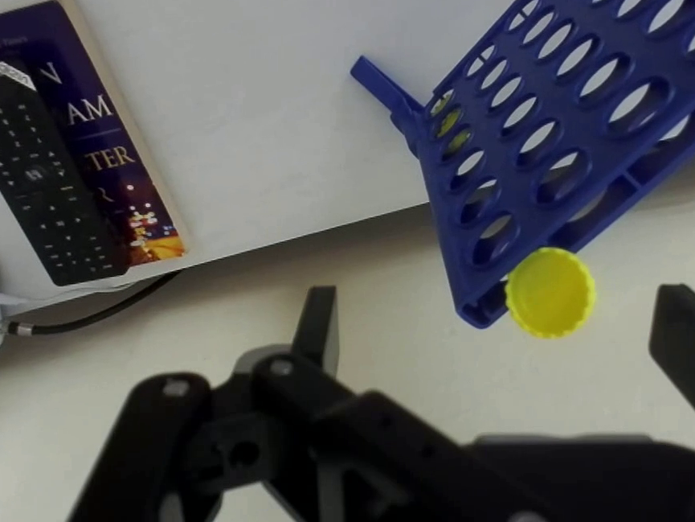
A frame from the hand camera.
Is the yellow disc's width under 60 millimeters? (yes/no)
Yes.
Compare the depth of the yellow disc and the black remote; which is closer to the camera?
yellow disc
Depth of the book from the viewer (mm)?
398
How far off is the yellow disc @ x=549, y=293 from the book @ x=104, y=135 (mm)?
326
